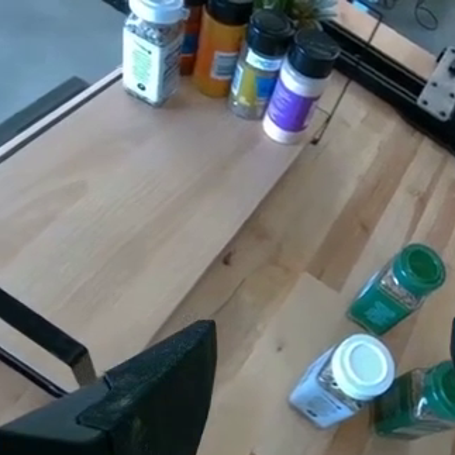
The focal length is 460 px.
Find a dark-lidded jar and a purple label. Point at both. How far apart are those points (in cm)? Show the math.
Dark-lidded jar: pixel (399, 288), depth ≈ 39.2 cm
Purple label: pixel (289, 106), depth ≈ 45.2 cm
Gap in the image plane ≈ 20.0 cm
Depth gap = 45.2 − 39.2 = 6.0 cm
Straight-line distance = √(gap in the image plane² + depth gap²) = √(20.0² + 6.0²) = 20.9 cm
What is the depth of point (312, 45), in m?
0.409
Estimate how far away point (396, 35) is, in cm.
74.1
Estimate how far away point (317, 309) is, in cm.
46.2
